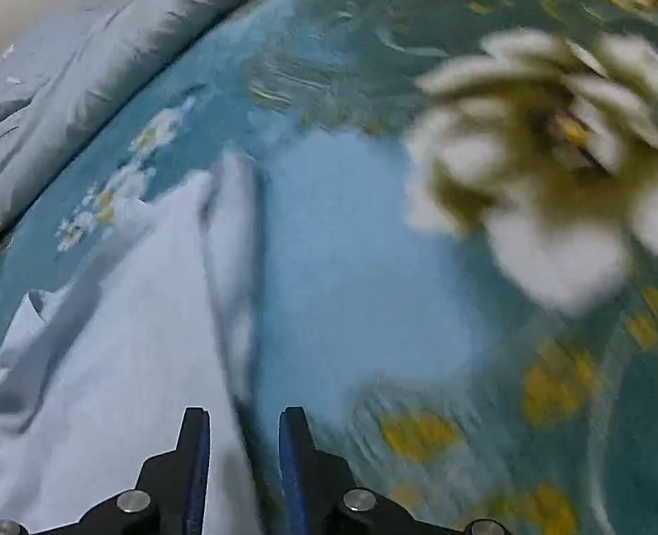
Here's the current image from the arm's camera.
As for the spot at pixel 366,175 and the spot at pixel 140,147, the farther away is the spot at pixel 140,147.
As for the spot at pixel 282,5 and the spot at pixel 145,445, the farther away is the spot at pixel 282,5.
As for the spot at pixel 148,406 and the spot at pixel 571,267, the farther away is the spot at pixel 148,406.
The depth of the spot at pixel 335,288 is 0.182 metres.
